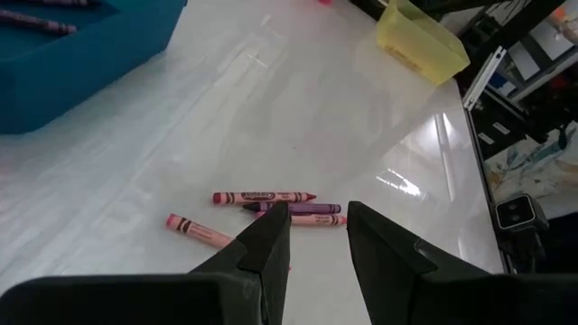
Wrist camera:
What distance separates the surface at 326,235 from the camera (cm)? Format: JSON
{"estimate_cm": 25.3}

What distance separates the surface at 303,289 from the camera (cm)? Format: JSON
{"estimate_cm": 21.3}

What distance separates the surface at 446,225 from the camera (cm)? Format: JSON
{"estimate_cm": 35.0}

